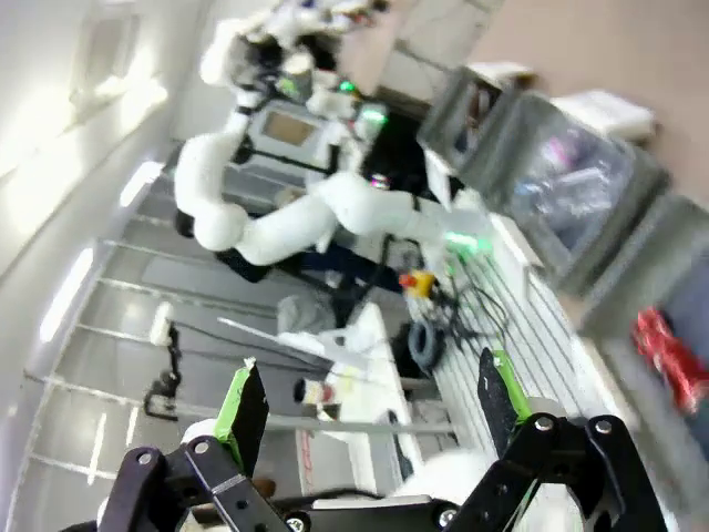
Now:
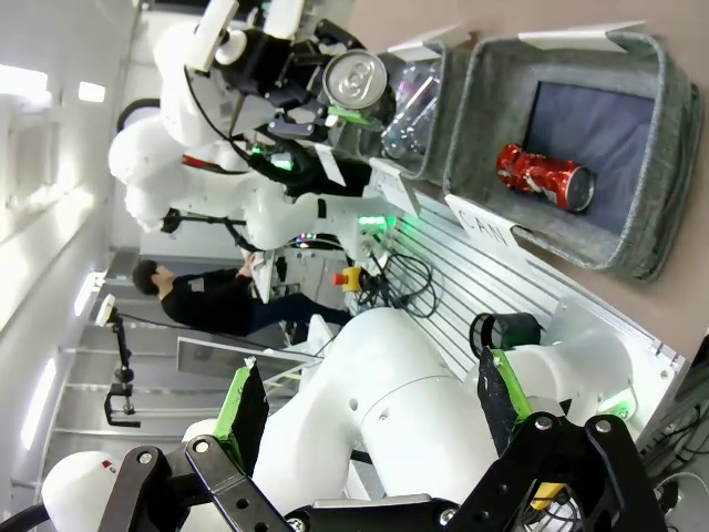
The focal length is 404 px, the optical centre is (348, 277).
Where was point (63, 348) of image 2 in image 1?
[103, 239]
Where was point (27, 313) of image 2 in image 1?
[73, 202]
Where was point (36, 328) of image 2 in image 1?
[80, 218]
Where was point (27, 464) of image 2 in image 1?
[42, 357]
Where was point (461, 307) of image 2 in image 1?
[529, 384]
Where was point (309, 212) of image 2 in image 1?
[396, 212]
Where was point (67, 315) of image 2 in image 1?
[113, 205]
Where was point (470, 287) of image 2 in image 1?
[546, 371]
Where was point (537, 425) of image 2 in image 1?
on the gripper
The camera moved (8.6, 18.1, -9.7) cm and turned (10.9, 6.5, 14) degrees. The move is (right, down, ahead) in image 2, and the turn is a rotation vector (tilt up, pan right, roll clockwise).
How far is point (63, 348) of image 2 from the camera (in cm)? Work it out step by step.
Same point in image 1: (103, 239)
Lens distortion: too large to triangulate
Depth ≈ 305.5 cm
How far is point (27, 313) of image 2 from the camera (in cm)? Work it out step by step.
Same point in image 1: (73, 202)
Lens distortion: too large to triangulate
Depth ≈ 244.7 cm
